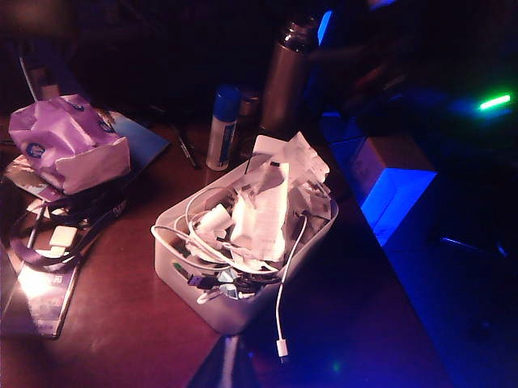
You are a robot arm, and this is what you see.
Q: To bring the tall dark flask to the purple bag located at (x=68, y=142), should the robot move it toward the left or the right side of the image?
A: Left.
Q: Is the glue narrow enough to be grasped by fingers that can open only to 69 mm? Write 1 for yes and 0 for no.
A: 1
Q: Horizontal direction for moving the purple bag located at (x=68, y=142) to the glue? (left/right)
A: Right.
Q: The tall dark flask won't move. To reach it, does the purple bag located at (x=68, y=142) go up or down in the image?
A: Up.
